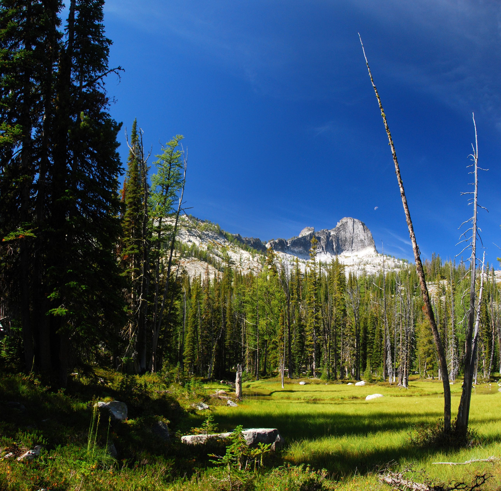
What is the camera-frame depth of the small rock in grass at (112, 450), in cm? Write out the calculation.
Edge pixels: (108, 441), (115, 457)
Actual size parallel to the image plane ~ 41.8 cm
Size in pixels = sqrt((115 - 108)**2 + (457 - 441)**2) = 17 px
Focal length ~ 290 px
Distance from the camera = focal length * actual size / size in pixels = 290 * 41.8 / 17 = 713.1 cm
